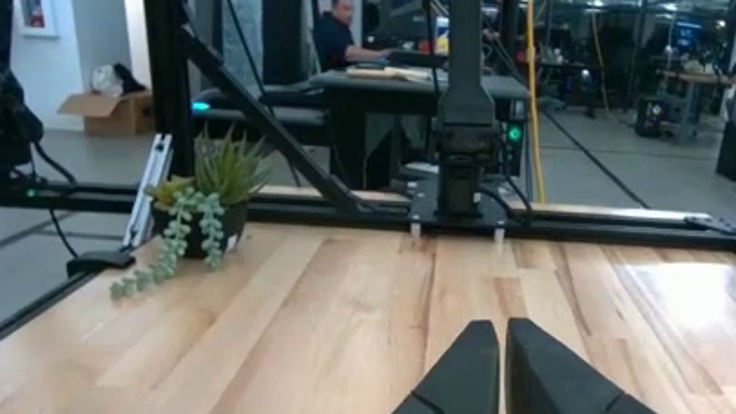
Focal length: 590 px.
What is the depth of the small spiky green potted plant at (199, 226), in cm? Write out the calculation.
True span: about 9.1 cm
Edges: (153, 204), (235, 243)
Apparent span = sqrt((235 - 153)^2 + (243 - 204)^2) = 91 px
Distance from the camera = focal length * true span / apparent span = 590 * 9.1 / 91 = 59.0 cm
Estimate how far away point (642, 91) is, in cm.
593.6
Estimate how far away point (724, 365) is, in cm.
48.8
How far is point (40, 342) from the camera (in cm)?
45.9
